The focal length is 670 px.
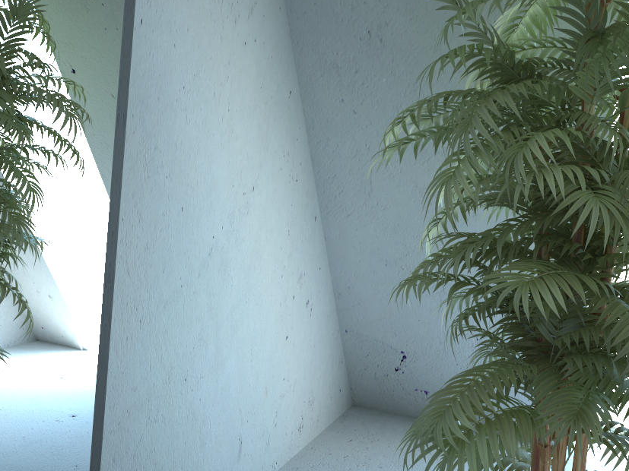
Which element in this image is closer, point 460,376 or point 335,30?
point 460,376

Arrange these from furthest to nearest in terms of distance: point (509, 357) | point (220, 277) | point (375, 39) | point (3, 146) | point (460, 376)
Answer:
point (375, 39) → point (220, 277) → point (509, 357) → point (460, 376) → point (3, 146)

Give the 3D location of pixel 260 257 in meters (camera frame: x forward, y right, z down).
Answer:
(2.44, -0.20, 0.08)

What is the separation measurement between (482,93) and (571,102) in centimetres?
24

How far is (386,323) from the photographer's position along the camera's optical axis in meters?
3.28

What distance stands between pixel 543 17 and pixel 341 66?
82cm

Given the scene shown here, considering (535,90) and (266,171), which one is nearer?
(535,90)

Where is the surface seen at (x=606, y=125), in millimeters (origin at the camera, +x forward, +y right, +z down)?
(1397, 597, -225)

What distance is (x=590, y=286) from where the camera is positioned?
1.30 metres

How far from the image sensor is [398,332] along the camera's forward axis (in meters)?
3.30

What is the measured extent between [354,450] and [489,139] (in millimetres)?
2099

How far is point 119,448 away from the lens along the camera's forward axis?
1741 millimetres

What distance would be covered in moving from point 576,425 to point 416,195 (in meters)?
1.56

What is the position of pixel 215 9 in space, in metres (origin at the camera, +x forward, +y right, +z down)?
(1.96, -0.29, -0.67)

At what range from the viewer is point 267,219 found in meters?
2.46

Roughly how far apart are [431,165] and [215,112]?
3.20 feet

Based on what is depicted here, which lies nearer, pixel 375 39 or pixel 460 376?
pixel 460 376

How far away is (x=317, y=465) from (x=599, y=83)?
2017mm

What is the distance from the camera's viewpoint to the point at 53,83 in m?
1.40

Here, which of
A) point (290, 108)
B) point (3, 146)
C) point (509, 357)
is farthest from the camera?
point (290, 108)

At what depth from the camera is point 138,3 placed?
1.61 m

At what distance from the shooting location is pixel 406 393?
11.7 feet

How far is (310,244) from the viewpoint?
2.91m
